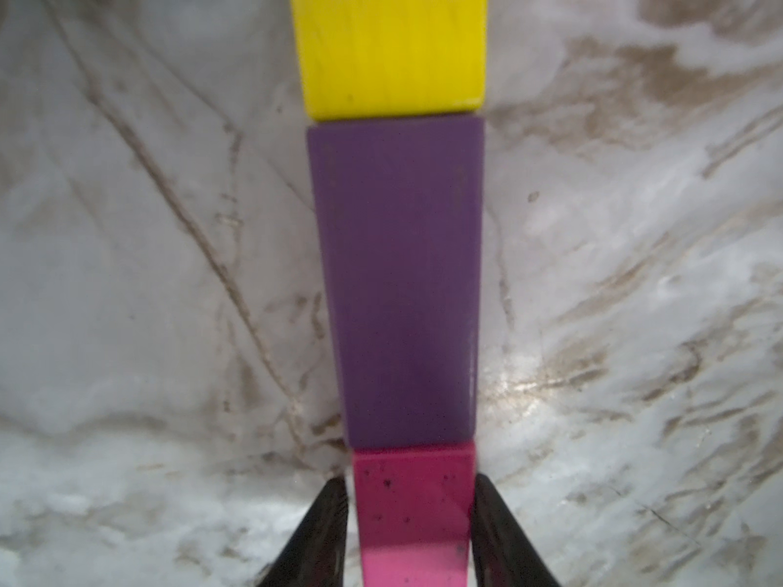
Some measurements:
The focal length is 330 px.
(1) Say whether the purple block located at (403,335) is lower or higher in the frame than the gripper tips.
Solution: higher
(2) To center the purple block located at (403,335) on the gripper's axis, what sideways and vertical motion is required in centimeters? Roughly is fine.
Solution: 0 left, 5 up
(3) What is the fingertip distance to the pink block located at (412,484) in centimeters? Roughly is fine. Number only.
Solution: 2
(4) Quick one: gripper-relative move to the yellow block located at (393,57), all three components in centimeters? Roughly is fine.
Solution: 0 left, 10 up, 0 back
